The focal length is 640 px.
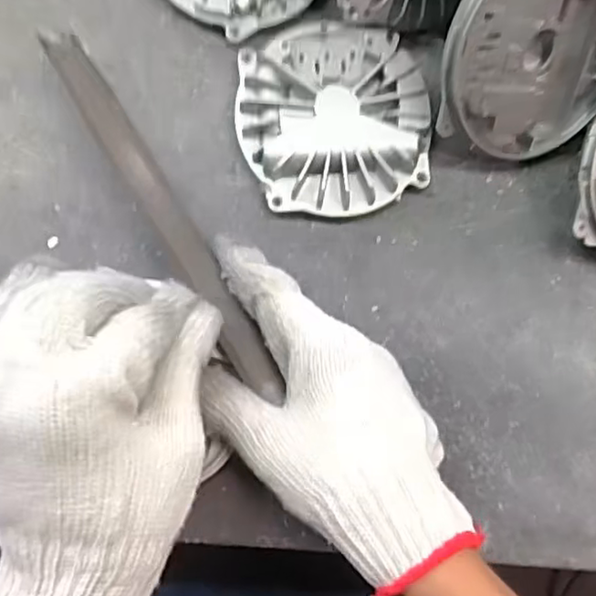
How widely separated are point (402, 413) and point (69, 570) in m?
0.157

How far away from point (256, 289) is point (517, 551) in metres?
0.207

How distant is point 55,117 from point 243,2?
0.123 meters

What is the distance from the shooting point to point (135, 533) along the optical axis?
9.30 inches

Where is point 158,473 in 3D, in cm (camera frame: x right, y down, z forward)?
(-5.5, 6.9, 24.6)

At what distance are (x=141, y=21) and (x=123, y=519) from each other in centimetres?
29.3

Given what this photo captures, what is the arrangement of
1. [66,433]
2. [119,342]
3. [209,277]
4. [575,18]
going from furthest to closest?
[575,18] → [209,277] → [119,342] → [66,433]

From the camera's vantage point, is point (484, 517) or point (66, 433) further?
point (484, 517)

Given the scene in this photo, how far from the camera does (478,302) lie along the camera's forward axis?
37.7 cm

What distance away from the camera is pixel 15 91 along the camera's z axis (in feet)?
1.258

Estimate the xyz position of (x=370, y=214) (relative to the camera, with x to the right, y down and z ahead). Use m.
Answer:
(0.042, -0.046, 0.381)

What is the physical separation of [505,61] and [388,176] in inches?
3.21

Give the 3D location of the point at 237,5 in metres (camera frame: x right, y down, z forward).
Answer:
(-0.033, -0.159, 0.389)

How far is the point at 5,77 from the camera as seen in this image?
1.260 ft

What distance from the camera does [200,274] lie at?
1.072 ft

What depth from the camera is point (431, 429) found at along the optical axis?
0.311 metres

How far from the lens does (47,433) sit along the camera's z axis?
0.712 ft

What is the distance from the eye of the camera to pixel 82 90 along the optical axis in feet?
1.160

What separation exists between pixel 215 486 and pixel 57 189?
18.5 cm

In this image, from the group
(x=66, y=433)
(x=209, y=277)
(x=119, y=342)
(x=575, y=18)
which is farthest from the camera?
(x=575, y=18)

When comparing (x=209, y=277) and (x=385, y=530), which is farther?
(x=209, y=277)

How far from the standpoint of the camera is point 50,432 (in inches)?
8.55

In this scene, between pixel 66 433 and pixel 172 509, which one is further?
pixel 172 509
